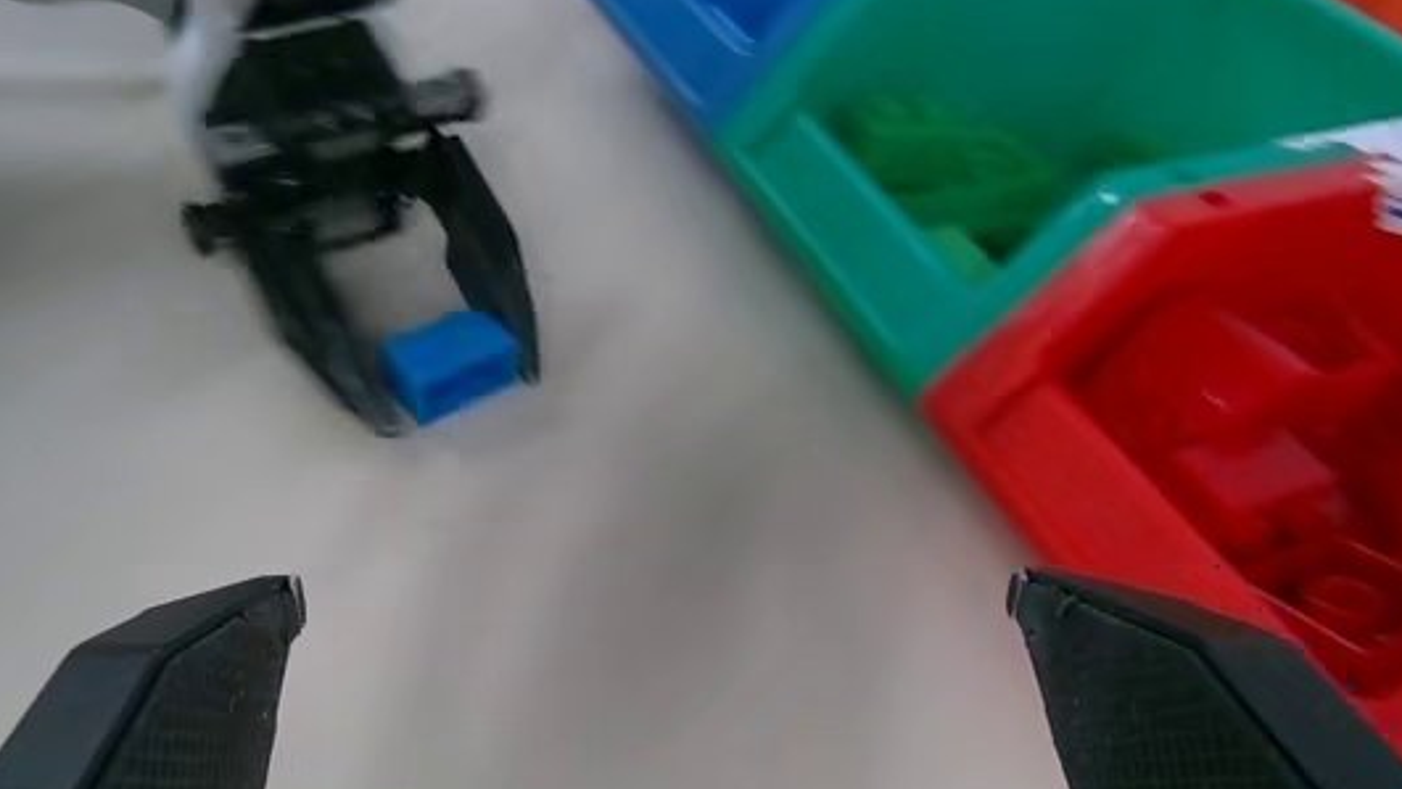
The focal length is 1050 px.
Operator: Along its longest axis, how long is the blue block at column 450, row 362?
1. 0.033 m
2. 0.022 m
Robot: 1
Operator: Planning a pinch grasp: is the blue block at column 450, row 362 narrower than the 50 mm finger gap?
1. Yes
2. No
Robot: 1
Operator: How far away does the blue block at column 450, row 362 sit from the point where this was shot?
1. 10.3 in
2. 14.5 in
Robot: 1
